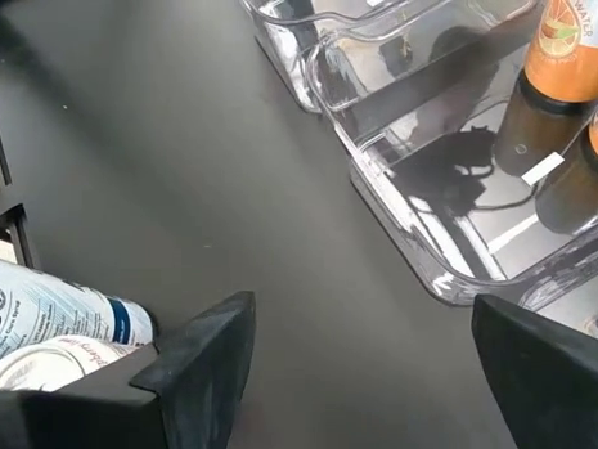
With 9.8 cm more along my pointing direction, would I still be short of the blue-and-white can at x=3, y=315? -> no
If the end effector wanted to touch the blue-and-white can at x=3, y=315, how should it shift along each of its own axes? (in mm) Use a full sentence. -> It's 152 mm left, 41 mm down and 60 mm forward in the gripper's frame.
